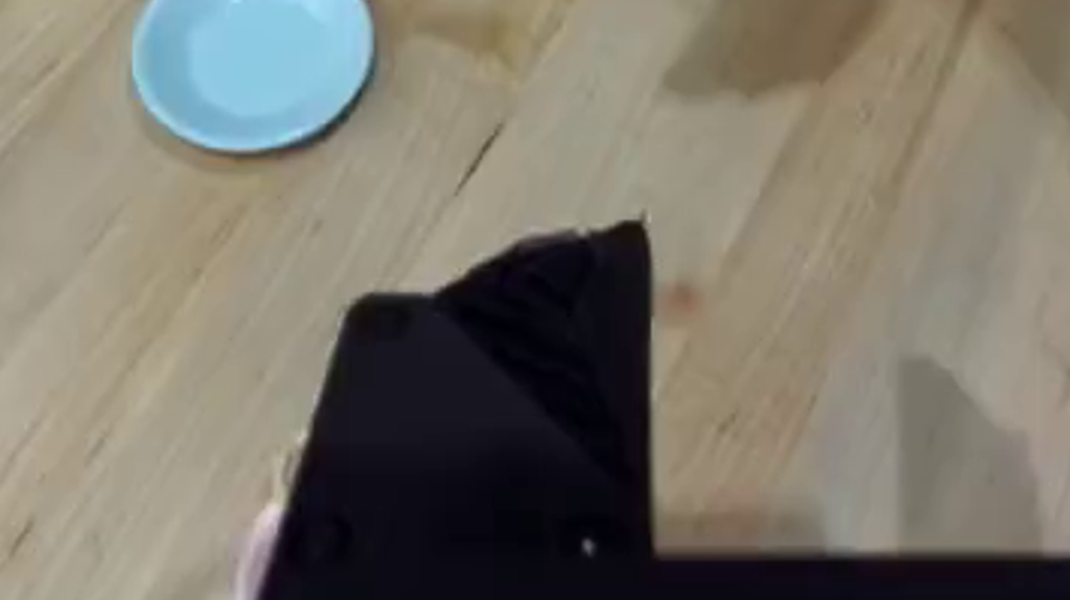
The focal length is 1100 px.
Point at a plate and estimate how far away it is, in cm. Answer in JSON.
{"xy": [257, 28], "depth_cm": 37.7}
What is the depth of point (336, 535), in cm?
11.8
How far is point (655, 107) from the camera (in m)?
0.386
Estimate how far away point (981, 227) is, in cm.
37.9
